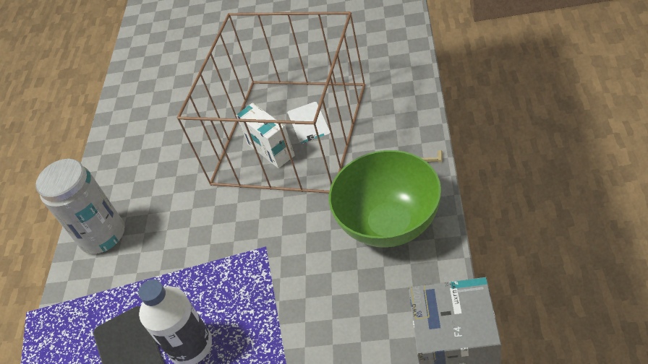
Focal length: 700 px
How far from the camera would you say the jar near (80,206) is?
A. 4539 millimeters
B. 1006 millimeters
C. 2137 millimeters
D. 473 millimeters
B
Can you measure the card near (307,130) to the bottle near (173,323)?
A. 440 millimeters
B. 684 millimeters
A
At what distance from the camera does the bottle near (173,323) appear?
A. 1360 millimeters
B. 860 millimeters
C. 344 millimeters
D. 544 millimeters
B
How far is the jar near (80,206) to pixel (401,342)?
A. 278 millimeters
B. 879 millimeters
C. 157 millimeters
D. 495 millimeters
D
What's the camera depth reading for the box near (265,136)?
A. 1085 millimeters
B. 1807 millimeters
A
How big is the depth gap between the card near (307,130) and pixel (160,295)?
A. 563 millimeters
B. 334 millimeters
B
